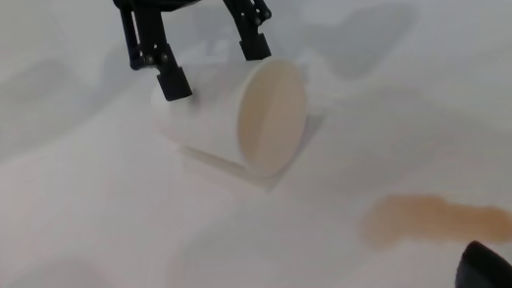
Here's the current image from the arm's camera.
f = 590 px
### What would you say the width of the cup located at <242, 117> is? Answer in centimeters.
approximately 6.0 centimeters

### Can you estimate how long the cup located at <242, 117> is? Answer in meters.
approximately 0.097 meters

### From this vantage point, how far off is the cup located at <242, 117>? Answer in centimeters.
approximately 33.6 centimeters

